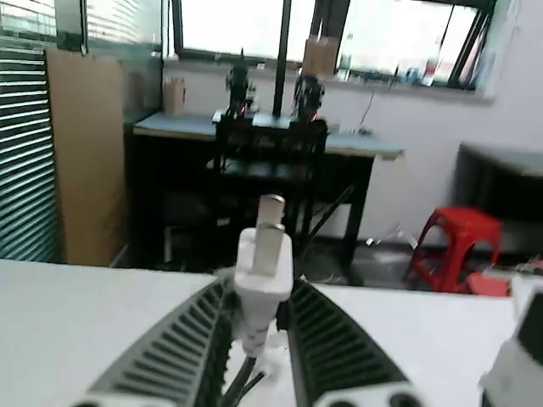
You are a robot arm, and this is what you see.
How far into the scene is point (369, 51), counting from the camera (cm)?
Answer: Depth: 165.4 cm.
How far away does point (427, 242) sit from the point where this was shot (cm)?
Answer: Around 180.8 cm.
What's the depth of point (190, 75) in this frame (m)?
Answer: Its depth is about 1.677 m.
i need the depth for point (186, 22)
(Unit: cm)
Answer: Roughly 164.1 cm from the viewpoint.
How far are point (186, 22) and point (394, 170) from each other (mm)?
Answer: I'd say 1127 mm.
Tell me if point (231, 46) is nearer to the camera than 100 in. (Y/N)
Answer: Y
